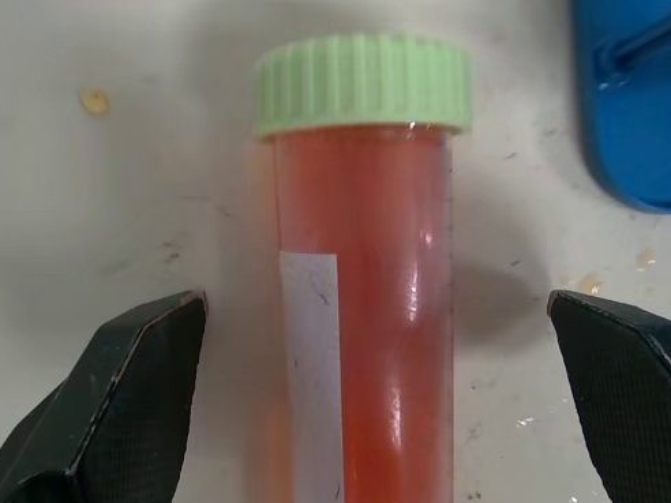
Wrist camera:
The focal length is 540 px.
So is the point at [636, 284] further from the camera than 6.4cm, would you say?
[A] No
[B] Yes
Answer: [B] Yes
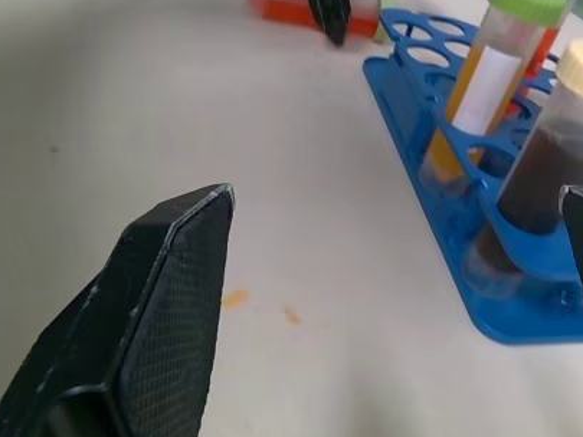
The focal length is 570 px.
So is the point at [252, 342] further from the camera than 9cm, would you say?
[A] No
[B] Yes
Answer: [B] Yes
